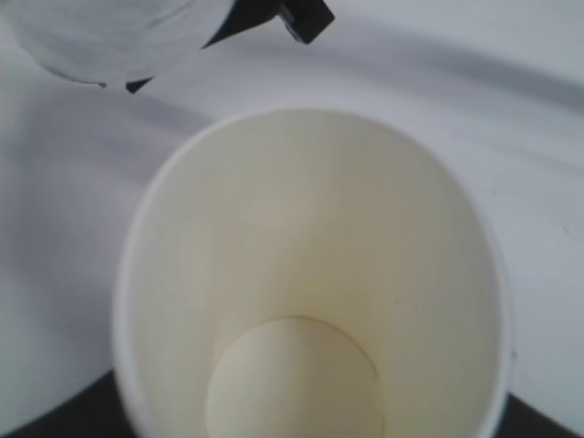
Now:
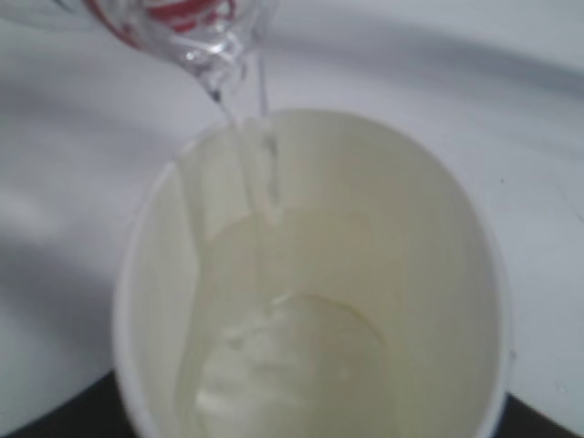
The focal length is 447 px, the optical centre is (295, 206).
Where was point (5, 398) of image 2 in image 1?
[42, 357]
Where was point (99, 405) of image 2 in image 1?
on the gripper
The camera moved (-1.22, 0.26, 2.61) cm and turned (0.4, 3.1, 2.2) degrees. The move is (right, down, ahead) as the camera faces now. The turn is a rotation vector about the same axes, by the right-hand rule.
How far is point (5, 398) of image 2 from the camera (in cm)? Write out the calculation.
Match in image 1: (42, 357)
Lens distortion: small
Without the rotation = (42, 357) rotated by (-0.4, -3.1, -2.2) degrees = (15, 376)
Parallax in y = 376 - 398 = -22 px
Pixels from centre = 376 - 206 = 170 px
Depth = (focal length * move down - pixels from centre * move ahead) / parallax = (447 * 0.26 - 170 * 2.61) / (-22) = (116.22 - 443.7) / (-22) = -327.48 / (-22) = 14.9 cm
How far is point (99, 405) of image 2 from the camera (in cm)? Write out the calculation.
Match in image 1: it moves with the camera, so can't triangulate
Depth: about 7.2 cm
